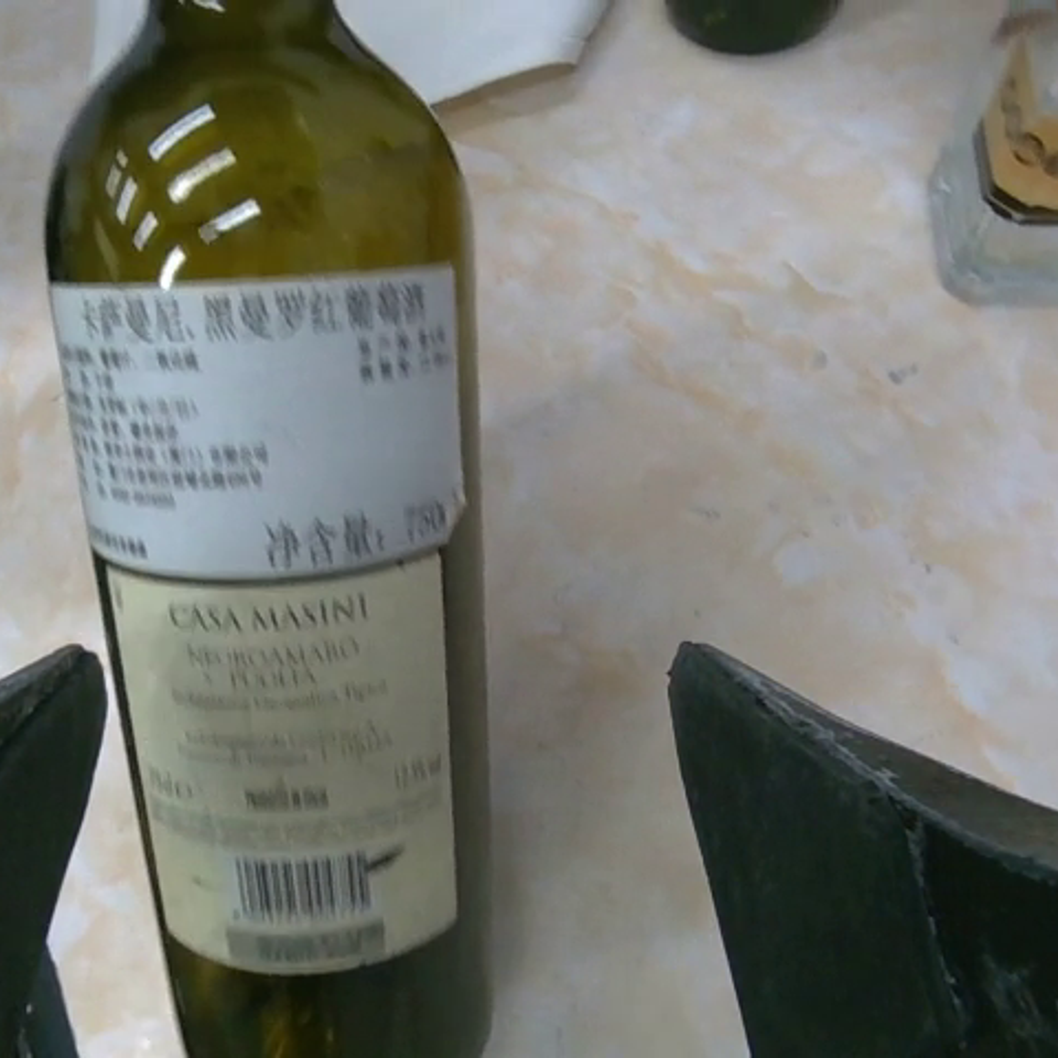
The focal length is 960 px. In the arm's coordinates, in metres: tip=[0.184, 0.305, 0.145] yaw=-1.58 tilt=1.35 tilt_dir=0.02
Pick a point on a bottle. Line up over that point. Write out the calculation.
Bottle: at (258, 210)
Going straight down, the gripper lands at: (394, 685)
Offset right in the picture ≈ -0.014 m
Offset up in the picture ≈ 0.054 m
Picture right, in the arm's axes = (cos(yaw), sin(yaw)) = (cos(-1.58), sin(-1.58)) = (-0.009, -1.000)
Picture up, in the arm's axes = (-sin(yaw), cos(yaw)) = (1.000, -0.009)
Move = offset right · picture right + offset up · picture up = -0.014 · (-0.009, -1.000) + 0.054 · (1.000, -0.009) = (0.054, 0.014) m
New position = tip + move = (0.184, 0.305) + (0.054, 0.014) = (0.238, 0.319) m
Length of the move = √(0.054² + 0.014²) = 0.056 m
Lined up to begin with (within 0.02 m)? 0.056 ≥ 0.02, so no
